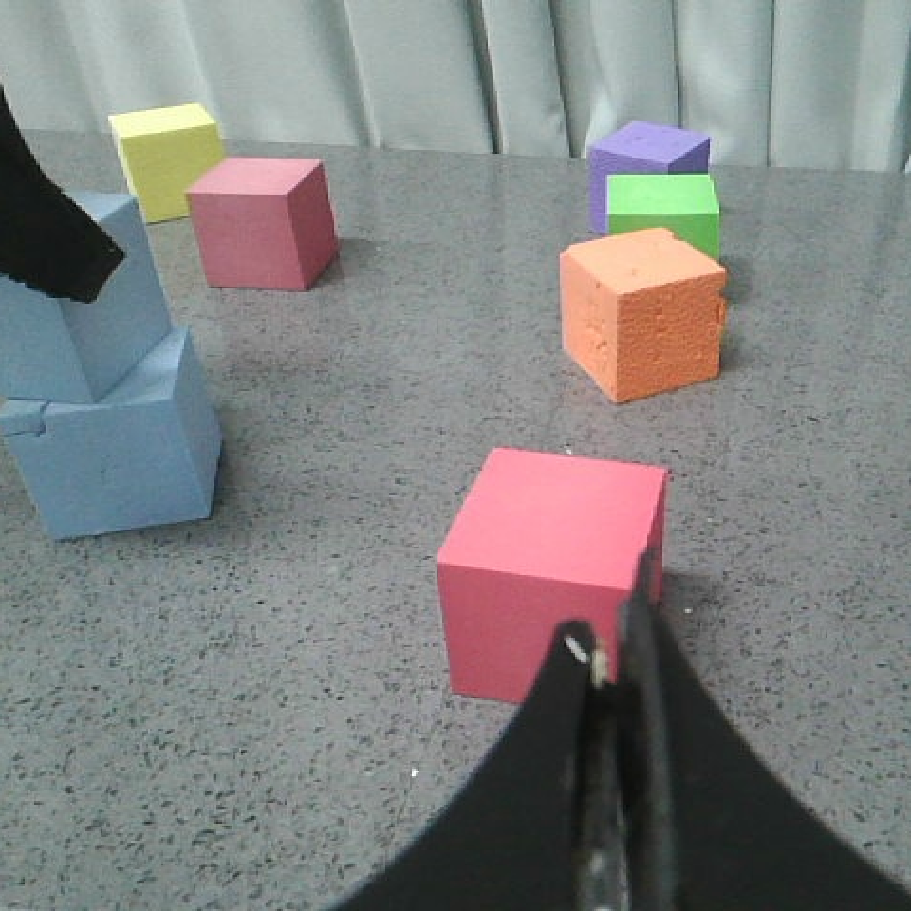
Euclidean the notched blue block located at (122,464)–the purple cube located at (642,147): 0.371 metres
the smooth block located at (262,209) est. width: 0.082 metres
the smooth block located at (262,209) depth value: 0.538 metres
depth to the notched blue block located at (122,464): 0.368 metres
